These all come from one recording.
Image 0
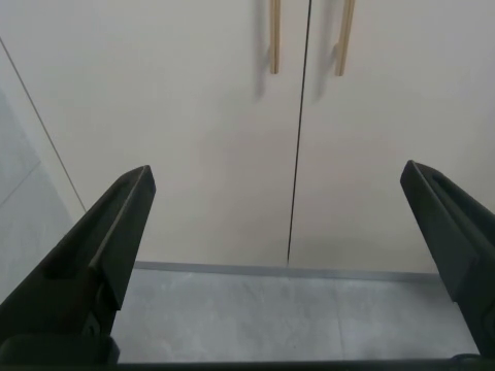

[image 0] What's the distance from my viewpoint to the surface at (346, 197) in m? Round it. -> Roughly 0.53 m from the viewpoint.
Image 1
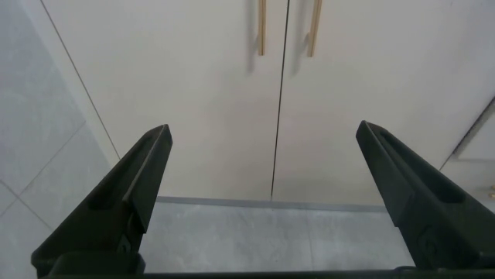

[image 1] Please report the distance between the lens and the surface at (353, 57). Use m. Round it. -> It's roughly 0.39 m from the lens.
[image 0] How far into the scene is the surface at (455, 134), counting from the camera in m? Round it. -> It's 0.43 m away.
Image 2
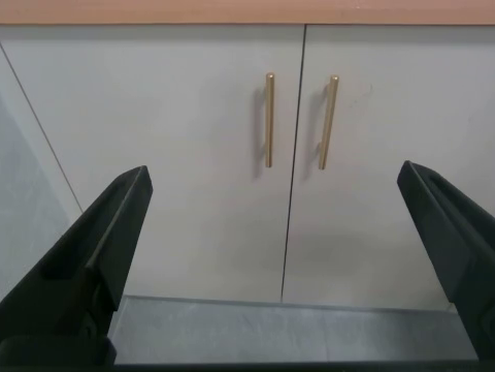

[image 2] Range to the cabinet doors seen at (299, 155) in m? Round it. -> The cabinet doors seen at (299, 155) sits about 0.48 m away.
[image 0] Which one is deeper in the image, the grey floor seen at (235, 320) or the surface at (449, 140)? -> The grey floor seen at (235, 320), by depth.
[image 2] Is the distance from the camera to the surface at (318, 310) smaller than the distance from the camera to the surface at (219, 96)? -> No
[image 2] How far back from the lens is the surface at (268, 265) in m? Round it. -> Depth: 0.67 m.
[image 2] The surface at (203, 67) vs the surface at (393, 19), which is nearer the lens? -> That would be the surface at (393, 19).
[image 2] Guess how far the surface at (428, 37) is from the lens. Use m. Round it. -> 0.36 m or so.
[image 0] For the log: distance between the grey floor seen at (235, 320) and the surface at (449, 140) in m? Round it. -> They're about 0.51 m apart.
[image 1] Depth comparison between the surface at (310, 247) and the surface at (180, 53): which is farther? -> The surface at (310, 247), I'd say.
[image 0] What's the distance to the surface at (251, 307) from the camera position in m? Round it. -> Roughly 0.70 m.
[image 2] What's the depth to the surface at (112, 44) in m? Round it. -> Roughly 0.39 m.
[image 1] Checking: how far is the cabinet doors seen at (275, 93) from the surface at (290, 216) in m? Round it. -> The distance is about 0.43 m.
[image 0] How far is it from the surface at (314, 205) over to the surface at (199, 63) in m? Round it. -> Around 0.28 m.
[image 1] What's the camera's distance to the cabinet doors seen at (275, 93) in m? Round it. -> Roughly 0.45 m from the viewpoint.
